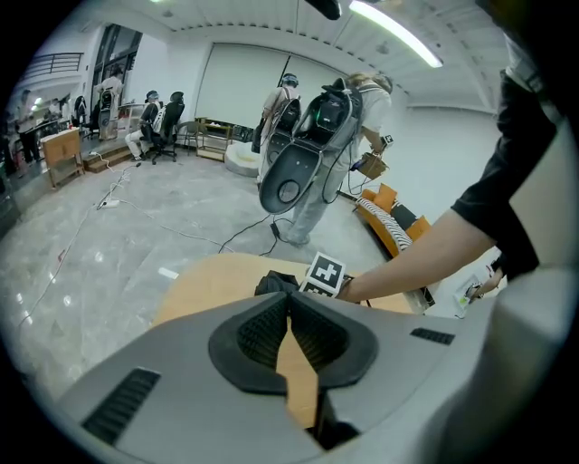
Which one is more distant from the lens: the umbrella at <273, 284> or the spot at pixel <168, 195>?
The spot at pixel <168, 195>.
